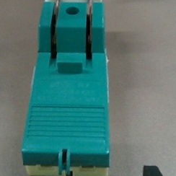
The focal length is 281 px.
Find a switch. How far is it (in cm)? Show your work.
Pixel: (68, 103)
Edges: (33, 75), (107, 75)
Apparent span = 107 - 33 = 74 px
Physical span ≈ 4.3 cm
Depth = focal length · physical span / apparent span = 281 · 4.3 / 74 = 16.3 cm
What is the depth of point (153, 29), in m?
0.240
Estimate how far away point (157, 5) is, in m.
0.265
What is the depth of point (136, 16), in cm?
25.3
